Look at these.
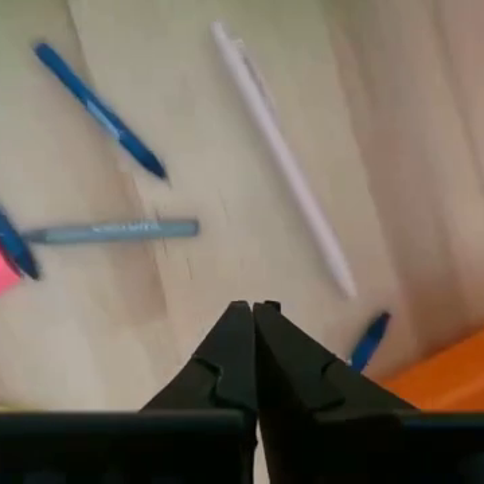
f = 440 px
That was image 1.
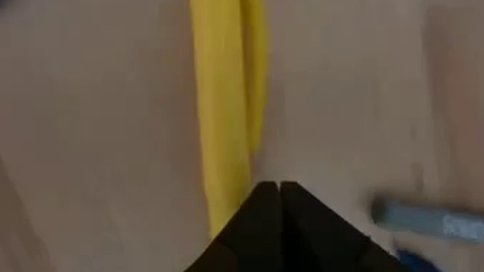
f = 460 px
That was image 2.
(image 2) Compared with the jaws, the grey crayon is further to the right in the image.
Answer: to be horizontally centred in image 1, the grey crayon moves right.
